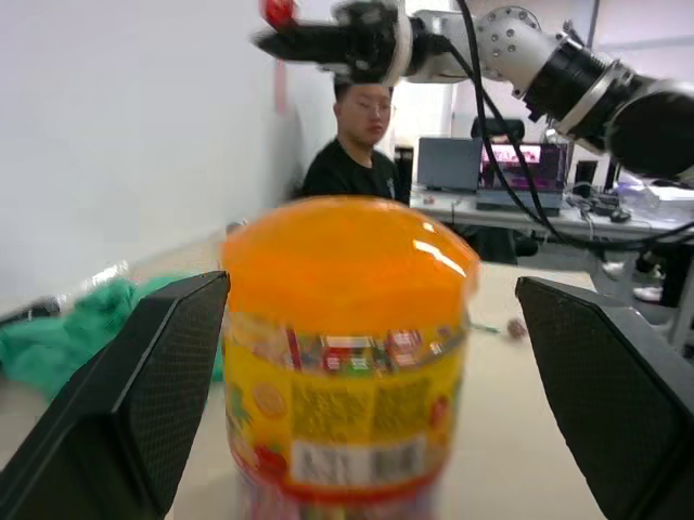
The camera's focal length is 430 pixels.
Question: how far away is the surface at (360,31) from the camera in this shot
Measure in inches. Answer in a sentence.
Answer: The camera is separated from the surface at (360,31) by 13.8in.

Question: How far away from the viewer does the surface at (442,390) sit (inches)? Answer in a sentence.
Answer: The camera sees the surface at (442,390) at a depth of 7.5in.

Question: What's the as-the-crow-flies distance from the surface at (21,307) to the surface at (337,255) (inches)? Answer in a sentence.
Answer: The distance separating the surface at (21,307) and the surface at (337,255) is roughly 20.6in.

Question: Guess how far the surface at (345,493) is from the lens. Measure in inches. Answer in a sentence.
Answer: The distance between the lens and the surface at (345,493) is 7.8in.

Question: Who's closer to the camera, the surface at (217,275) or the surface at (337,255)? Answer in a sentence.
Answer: In this photo, of the surface at (217,275) and the surface at (337,255), the one closer to the camera is the surface at (217,275).

